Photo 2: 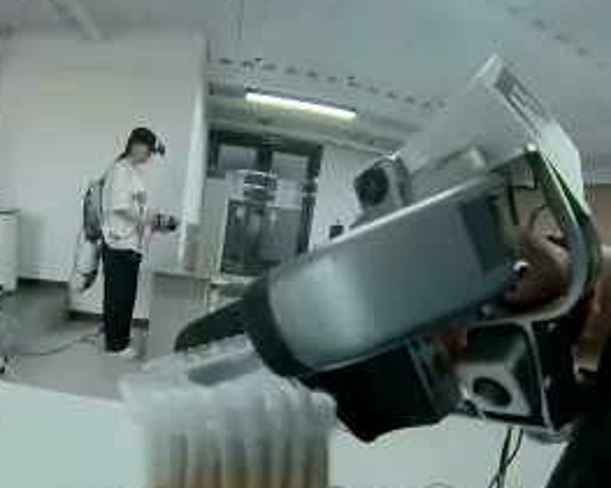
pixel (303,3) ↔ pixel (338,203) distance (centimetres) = 332
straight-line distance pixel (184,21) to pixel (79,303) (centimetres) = 271
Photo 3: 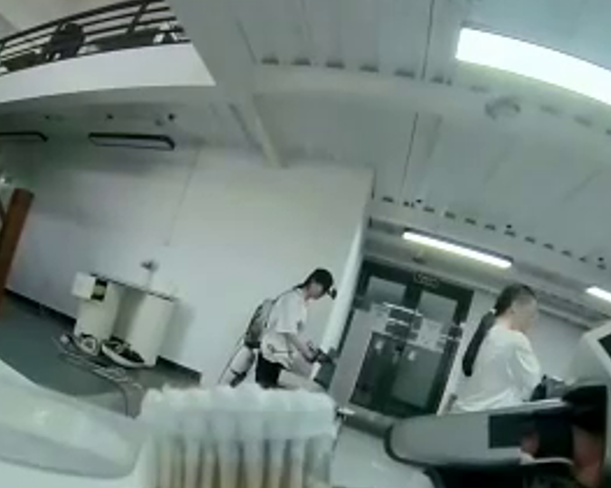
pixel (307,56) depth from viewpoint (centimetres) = 241
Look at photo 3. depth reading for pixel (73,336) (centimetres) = 252
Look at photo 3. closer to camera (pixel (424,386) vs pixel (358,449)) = pixel (358,449)
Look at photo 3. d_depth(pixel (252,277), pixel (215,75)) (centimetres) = 91
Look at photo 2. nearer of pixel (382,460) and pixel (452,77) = pixel (382,460)
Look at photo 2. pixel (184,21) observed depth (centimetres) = 285
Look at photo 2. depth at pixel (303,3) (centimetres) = 261
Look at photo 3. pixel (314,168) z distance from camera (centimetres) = 364
